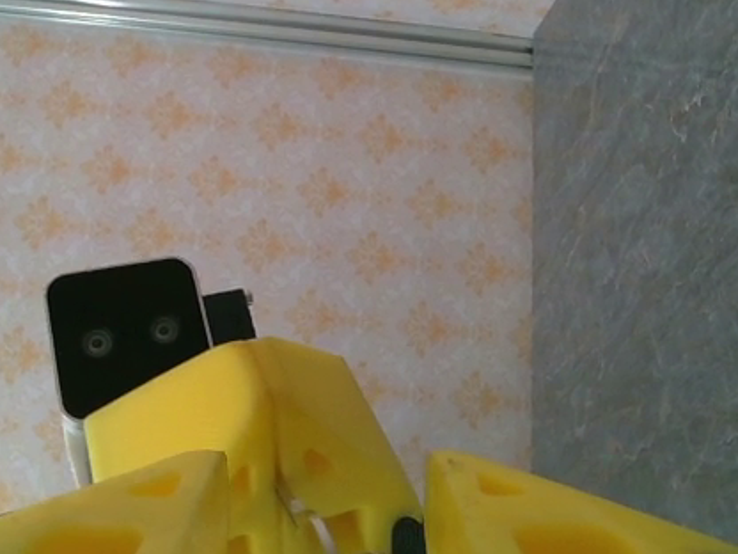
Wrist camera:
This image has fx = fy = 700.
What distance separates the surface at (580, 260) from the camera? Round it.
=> approx. 59cm
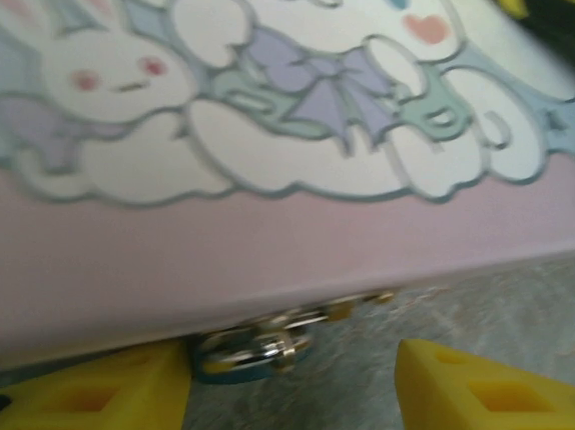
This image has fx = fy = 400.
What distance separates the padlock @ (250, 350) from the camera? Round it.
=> approx. 8cm
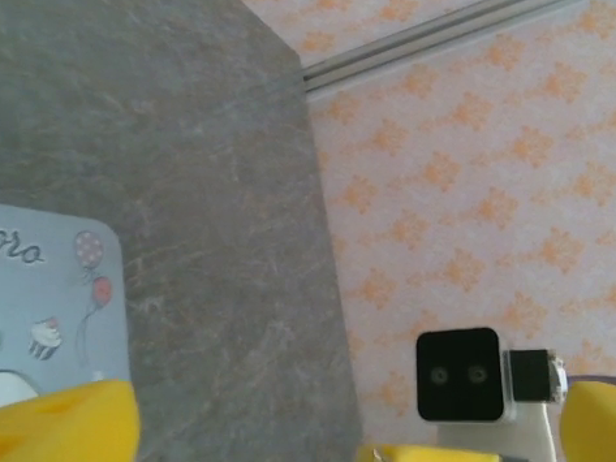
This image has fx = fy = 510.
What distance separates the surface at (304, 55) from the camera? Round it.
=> approx. 76cm
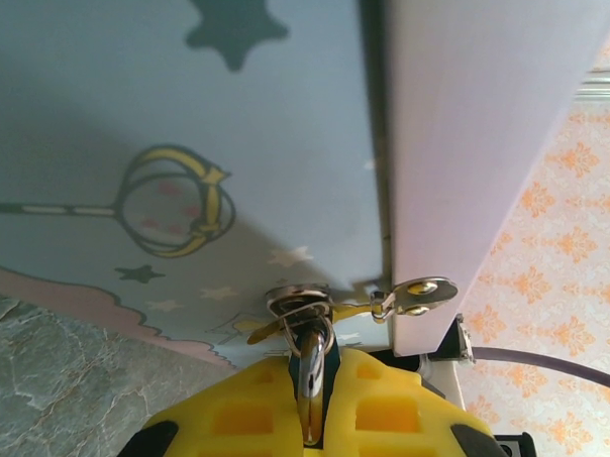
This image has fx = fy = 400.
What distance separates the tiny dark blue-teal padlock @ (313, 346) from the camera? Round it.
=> approx. 7cm
